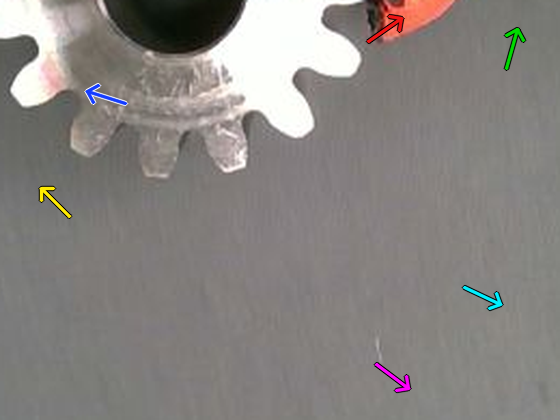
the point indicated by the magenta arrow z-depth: 12.4 cm
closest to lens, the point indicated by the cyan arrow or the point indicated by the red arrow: The point indicated by the red arrow
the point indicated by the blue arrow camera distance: 8.5 cm
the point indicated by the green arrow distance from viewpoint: 11.0 cm
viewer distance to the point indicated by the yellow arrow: 11.5 cm
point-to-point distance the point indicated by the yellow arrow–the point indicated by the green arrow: 6.8 cm
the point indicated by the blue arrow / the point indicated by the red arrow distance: 3.6 cm
